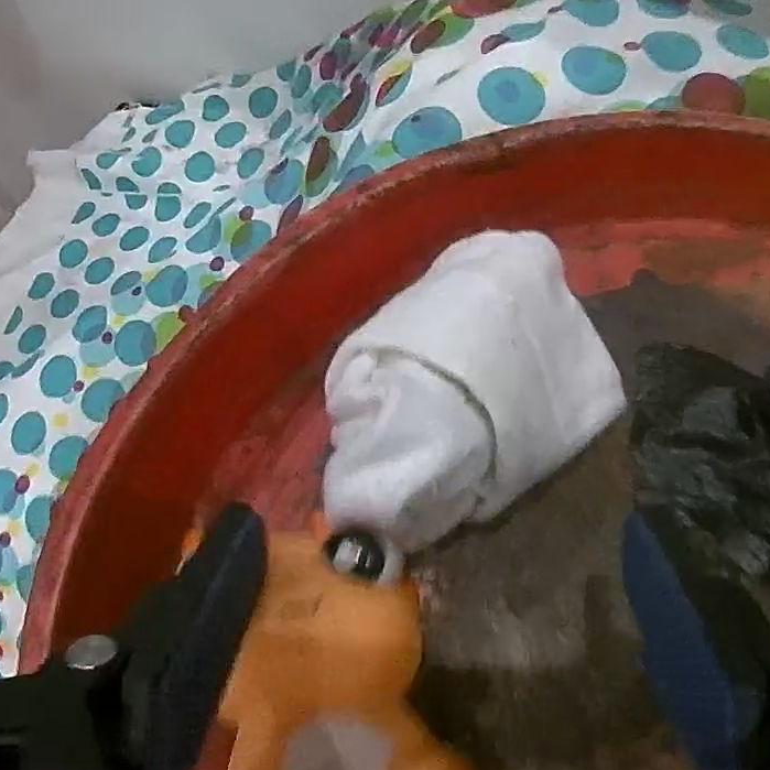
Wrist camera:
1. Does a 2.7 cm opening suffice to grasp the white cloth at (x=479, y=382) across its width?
No.
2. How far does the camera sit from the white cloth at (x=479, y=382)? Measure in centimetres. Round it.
It's 14 cm away.
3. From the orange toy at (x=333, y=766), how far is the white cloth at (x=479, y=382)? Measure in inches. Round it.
~3 in
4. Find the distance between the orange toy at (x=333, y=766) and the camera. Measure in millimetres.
I'd estimate 105 mm.
